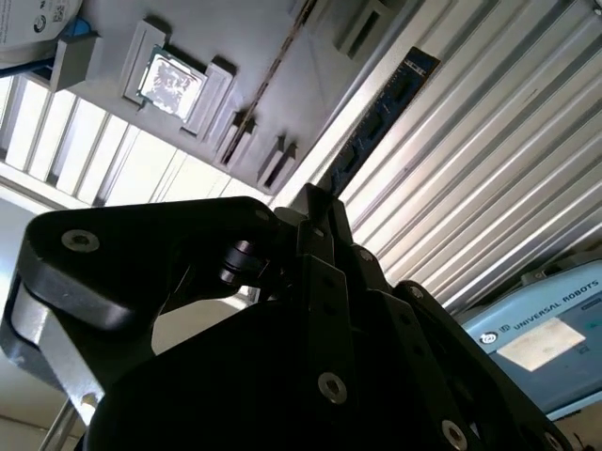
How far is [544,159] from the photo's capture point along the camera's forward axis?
297 millimetres

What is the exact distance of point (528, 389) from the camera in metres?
0.416

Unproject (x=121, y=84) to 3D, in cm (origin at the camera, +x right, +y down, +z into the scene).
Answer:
(-12.0, -9.5, 24.8)

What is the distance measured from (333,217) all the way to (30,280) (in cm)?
9.7

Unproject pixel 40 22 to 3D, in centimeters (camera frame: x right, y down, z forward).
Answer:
(-13.9, -10.9, 19.8)

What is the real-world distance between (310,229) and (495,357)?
35.3cm

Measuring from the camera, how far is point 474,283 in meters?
0.369

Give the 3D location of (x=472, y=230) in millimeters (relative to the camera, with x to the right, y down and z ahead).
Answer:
(156, 5, 335)

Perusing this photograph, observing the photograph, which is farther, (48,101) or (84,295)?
(48,101)

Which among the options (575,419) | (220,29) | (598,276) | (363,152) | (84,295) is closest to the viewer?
(84,295)

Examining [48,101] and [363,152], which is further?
[48,101]

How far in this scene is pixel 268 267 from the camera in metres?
0.111

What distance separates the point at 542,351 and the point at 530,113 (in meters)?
0.247

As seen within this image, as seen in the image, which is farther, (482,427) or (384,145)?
(384,145)

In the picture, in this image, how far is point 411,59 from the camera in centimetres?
12.9

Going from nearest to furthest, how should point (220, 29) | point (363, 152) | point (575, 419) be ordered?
point (363, 152) → point (220, 29) → point (575, 419)

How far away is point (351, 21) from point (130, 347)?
0.236m

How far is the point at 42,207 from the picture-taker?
32.1 centimetres

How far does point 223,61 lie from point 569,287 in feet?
1.116

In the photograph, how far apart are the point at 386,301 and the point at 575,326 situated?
1.189 ft

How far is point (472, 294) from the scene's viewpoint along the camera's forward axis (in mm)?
379

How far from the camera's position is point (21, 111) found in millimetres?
275

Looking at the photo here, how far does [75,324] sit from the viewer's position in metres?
0.068
